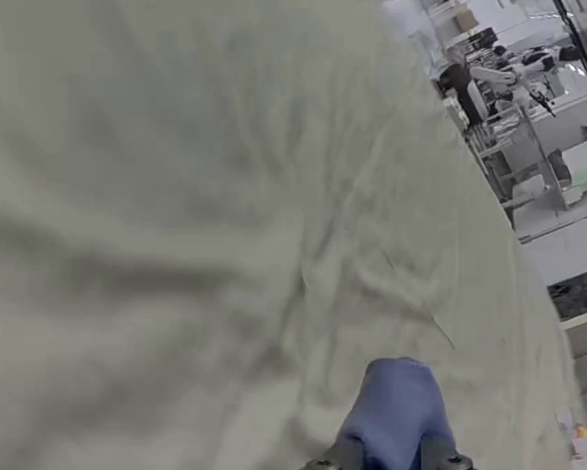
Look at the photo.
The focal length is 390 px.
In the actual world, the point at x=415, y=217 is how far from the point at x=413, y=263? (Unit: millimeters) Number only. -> 76
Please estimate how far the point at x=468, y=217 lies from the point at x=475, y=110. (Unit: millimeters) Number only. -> 3472
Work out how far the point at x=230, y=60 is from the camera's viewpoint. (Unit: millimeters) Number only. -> 269
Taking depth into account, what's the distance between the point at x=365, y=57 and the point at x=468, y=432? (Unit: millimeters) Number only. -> 503
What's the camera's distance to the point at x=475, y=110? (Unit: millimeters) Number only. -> 3507
